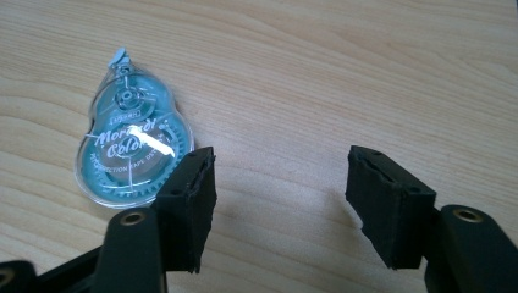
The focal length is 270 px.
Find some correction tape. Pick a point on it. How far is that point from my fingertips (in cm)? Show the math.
Where the fingertips would meet: pixel (279, 161), depth ≈ 11.2 cm
Correction tape: pixel (137, 143), depth ≈ 11.4 cm
Forward = object depth - fingertip depth = 11.4 - 11.2 = 0.2 cm
Right of the fingertips ≈ -6.1 cm
Down from the fingertips ≈ -0.8 cm
Distance = sqrt(forward^2 + right^2 + down^2) = sqrt(0.2^2 + (-6.1)^2 + (-0.8)^2) = 6.2 cm
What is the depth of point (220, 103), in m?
0.14
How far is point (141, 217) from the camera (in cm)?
6.4
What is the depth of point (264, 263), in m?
0.10
